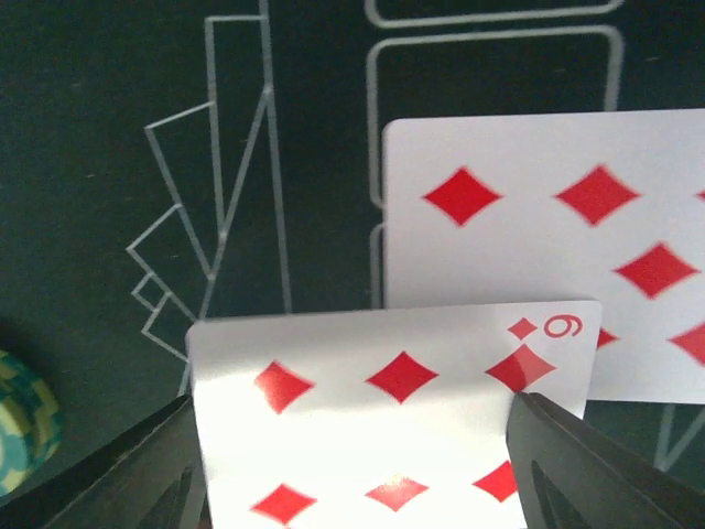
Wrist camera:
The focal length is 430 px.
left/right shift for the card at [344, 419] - 4 millimeters to the left.
